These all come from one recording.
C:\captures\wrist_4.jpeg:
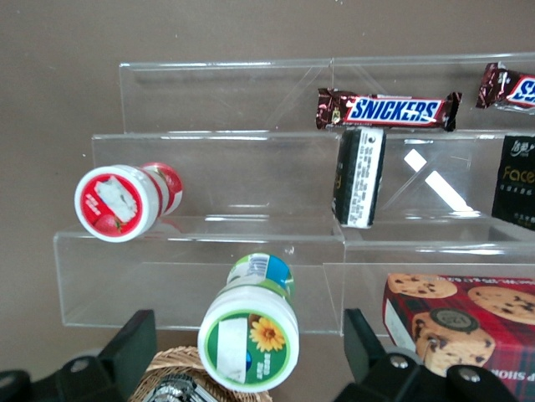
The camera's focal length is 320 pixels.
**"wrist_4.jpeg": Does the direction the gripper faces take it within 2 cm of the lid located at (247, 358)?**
No.

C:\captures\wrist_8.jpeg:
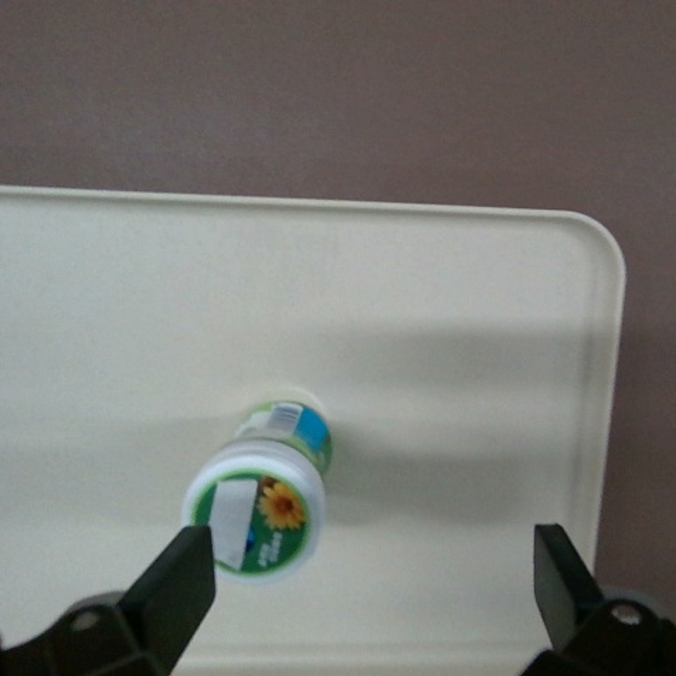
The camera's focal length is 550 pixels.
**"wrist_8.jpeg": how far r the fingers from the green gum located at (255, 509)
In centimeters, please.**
Roughly 7.6 cm.

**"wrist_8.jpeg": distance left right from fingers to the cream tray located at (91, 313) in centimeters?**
15.3 cm left.

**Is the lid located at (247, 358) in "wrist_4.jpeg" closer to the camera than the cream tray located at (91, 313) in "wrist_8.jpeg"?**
Yes.

